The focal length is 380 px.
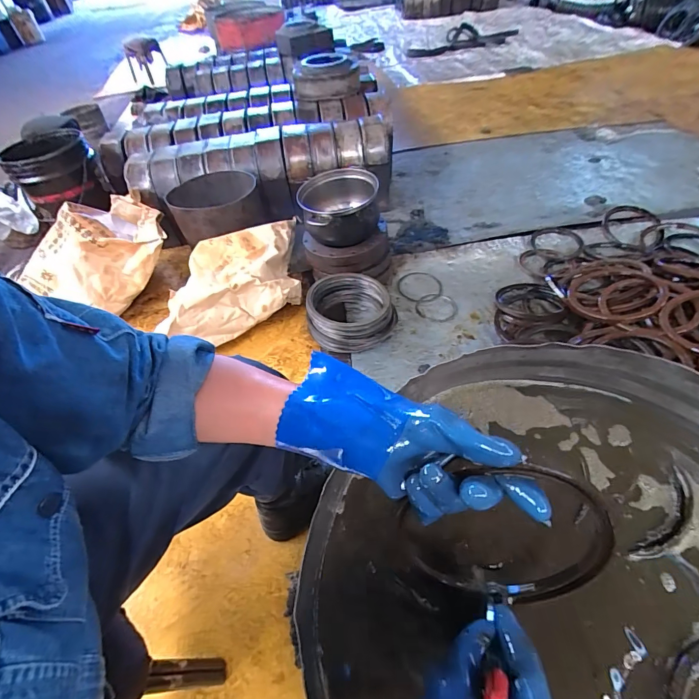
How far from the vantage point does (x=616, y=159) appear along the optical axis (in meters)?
1.722

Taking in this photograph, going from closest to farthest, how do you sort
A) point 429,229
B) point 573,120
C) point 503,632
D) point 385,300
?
point 503,632 < point 385,300 < point 429,229 < point 573,120

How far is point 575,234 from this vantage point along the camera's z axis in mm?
1217

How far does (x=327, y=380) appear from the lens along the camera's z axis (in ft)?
1.158

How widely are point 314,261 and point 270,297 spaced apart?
167 mm

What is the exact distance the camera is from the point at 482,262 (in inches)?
46.55

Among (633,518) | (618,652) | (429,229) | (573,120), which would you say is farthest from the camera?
(573,120)

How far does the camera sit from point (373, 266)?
3.395 feet

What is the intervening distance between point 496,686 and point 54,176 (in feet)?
6.214

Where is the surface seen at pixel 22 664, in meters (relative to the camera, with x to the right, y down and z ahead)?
(-0.169, 0.163, 0.195)

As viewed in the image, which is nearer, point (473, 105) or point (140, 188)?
point (140, 188)

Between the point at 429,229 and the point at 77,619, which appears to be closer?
the point at 77,619

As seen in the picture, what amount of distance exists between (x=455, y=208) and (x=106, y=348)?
1.391 metres

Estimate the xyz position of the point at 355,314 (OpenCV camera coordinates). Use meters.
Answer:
(0.018, -0.100, 1.057)

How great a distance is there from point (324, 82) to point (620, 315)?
60.46 inches

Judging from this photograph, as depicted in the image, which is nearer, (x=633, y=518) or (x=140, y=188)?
(x=633, y=518)

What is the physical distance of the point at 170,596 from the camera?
27.27 inches

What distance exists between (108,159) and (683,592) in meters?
2.163

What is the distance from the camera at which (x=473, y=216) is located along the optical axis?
1.416 m

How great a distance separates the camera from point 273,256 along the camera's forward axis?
1063 mm

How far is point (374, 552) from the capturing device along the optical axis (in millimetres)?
434

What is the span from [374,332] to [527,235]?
2.300 ft

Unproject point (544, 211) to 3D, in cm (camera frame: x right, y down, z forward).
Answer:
(74.9, -52.9, 146.0)
